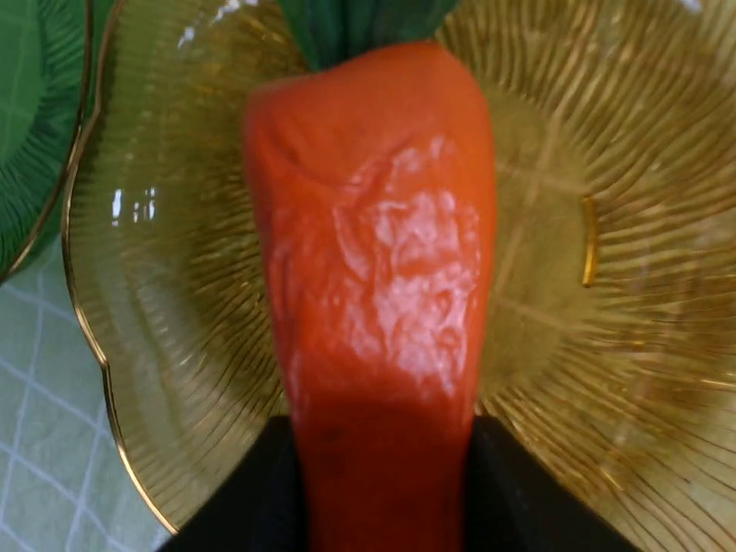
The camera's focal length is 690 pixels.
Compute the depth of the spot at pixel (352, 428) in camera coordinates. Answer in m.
approximately 0.099 m
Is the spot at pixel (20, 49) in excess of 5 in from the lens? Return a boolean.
true
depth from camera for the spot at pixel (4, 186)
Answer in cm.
approximately 30.8 cm
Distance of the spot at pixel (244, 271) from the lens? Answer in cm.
approximately 25.0 cm
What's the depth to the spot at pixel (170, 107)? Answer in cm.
approximately 24.0 cm
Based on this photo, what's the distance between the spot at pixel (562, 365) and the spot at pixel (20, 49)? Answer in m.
approximately 0.260 m
